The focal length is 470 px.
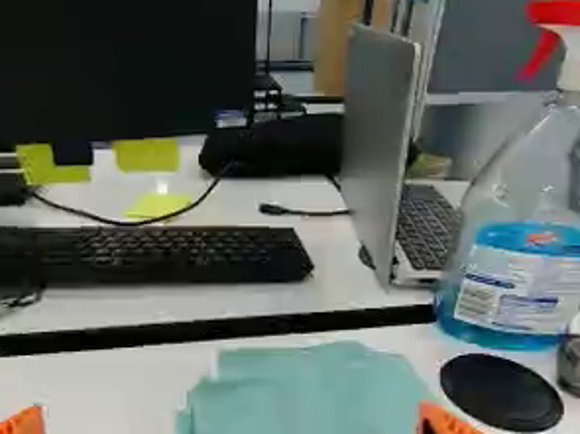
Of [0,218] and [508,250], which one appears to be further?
[0,218]

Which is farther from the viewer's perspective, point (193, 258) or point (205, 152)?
point (205, 152)

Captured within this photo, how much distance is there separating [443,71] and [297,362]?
6.213 ft

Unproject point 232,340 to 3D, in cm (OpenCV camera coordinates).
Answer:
(-5.3, 11.5, 42.4)

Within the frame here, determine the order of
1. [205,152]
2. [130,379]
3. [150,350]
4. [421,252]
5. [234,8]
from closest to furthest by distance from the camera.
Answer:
[130,379], [150,350], [234,8], [421,252], [205,152]

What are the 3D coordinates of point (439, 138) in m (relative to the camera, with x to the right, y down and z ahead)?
(0.648, -0.327, 2.313)

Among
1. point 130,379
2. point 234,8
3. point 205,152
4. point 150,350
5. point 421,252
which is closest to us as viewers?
point 130,379

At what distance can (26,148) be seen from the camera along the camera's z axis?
0.492m

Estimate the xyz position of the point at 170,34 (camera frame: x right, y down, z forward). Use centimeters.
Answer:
(-11.7, -17.1, 47.9)

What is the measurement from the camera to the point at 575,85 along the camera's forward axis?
383 millimetres

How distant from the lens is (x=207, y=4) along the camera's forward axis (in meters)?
0.479

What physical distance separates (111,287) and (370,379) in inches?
11.29

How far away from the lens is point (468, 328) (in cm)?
44.1

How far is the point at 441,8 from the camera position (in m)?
1.897

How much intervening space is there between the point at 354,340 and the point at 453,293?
0.100 m

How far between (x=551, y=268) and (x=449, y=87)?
5.931 ft

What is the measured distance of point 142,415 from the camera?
0.329 m

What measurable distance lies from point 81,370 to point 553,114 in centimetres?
41.8

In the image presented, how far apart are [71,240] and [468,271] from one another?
41.0 centimetres

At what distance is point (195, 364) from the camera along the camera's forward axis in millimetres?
388

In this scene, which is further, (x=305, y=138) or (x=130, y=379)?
(x=305, y=138)

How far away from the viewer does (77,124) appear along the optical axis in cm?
48.1

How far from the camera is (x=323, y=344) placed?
1.337 ft
